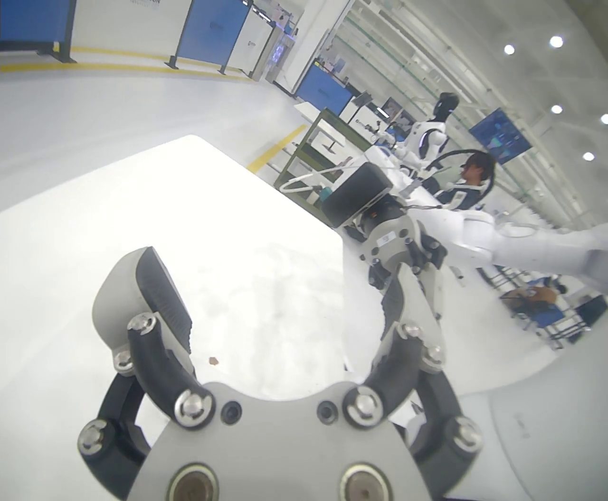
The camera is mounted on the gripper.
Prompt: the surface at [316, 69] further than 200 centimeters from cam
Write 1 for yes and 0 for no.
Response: 1

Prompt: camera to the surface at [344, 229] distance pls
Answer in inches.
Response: The surface at [344, 229] sits about 96.4 inches away.

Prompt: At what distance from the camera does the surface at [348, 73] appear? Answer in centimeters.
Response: 472.3 centimeters.

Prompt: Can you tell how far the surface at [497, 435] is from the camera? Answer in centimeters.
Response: I'd estimate 34.1 centimeters.

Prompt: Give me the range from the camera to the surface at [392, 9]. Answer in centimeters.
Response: Around 372.1 centimeters.

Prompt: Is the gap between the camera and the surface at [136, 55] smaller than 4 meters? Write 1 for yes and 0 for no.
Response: 1

